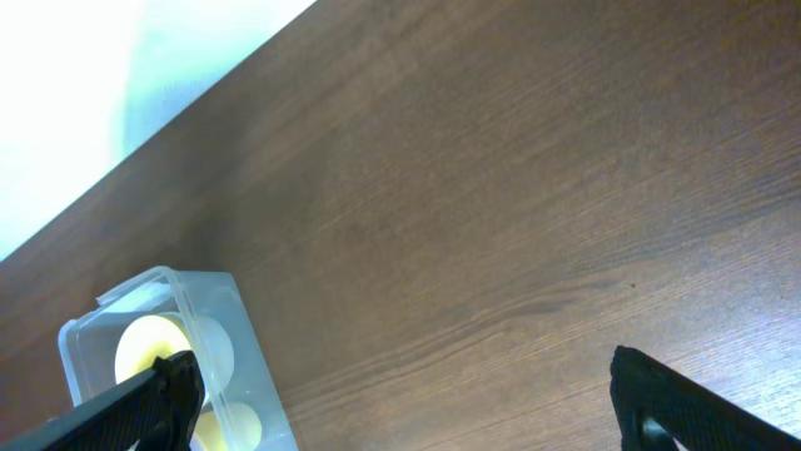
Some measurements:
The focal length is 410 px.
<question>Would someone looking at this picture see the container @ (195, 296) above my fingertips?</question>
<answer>yes</answer>
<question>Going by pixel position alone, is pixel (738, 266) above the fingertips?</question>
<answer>yes</answer>
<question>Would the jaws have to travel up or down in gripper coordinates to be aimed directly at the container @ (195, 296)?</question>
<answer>down</answer>
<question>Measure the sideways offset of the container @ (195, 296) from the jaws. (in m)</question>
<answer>0.208m left</answer>
